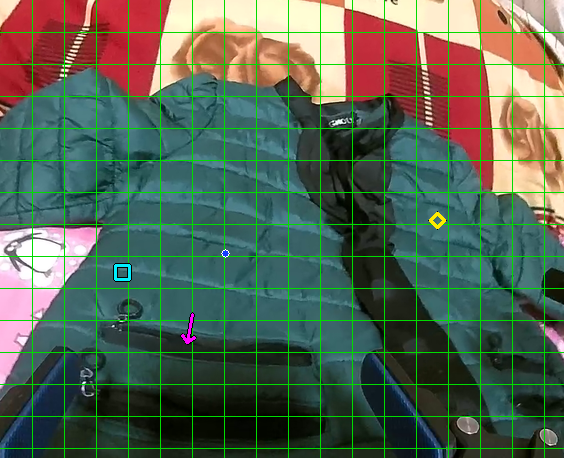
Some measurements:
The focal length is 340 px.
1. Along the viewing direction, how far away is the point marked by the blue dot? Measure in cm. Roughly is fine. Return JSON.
{"estimate_cm": 23}
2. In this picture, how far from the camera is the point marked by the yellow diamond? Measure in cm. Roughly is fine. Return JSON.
{"estimate_cm": 38}
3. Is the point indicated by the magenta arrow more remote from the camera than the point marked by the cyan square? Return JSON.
{"estimate": false}
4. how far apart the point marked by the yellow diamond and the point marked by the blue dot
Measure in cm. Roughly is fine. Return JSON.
{"estimate_cm": 27}
